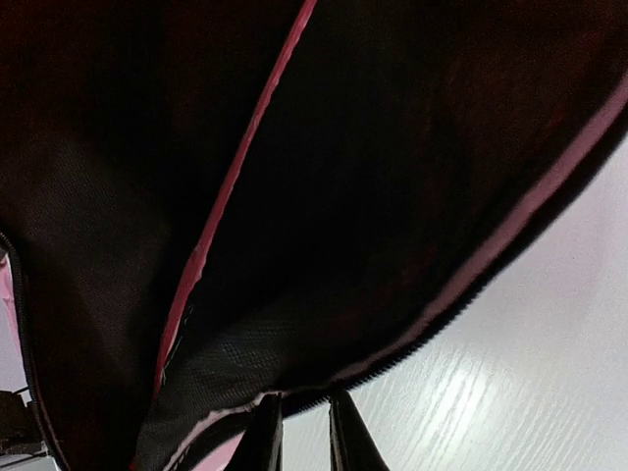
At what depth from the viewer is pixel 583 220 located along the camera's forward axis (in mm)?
112

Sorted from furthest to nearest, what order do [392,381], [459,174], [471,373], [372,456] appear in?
[392,381] > [471,373] > [459,174] > [372,456]

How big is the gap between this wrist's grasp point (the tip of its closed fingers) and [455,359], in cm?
8.7

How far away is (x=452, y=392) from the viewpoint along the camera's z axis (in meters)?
0.143

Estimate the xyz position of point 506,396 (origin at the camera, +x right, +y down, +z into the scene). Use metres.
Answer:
(0.095, 0.077, 0.129)

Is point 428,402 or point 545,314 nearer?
point 545,314

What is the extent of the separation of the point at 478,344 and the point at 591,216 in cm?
7.8

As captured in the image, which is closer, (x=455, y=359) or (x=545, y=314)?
(x=545, y=314)

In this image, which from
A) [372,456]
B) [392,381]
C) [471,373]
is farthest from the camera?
[392,381]

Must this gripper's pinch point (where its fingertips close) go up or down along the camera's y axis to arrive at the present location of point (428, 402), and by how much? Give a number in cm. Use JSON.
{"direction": "down", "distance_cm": 3.2}

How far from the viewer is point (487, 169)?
0.111 m

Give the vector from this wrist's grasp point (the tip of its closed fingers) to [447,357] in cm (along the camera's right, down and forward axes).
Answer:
(6.8, 0.6, 5.1)

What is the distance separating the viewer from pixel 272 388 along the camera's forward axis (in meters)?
0.112

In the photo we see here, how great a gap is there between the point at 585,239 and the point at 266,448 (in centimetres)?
14.5

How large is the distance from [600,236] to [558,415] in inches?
3.39

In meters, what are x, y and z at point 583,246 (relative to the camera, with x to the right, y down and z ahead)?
(0.120, 0.005, 0.112)

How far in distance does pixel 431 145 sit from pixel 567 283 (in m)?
0.086

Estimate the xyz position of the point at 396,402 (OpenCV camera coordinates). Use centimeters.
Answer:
(4.7, 8.7, 15.7)

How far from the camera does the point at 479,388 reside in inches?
5.36

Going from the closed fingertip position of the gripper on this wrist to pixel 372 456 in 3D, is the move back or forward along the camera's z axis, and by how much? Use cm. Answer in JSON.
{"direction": "back", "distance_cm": 3.3}

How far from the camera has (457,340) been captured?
0.142 m

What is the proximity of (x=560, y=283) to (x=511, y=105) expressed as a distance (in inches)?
3.10

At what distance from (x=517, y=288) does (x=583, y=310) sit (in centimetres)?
3.5

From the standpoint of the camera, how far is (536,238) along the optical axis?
0.122 m

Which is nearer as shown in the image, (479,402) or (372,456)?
(372,456)

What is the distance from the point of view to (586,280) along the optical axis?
0.112m

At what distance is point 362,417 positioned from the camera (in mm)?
167
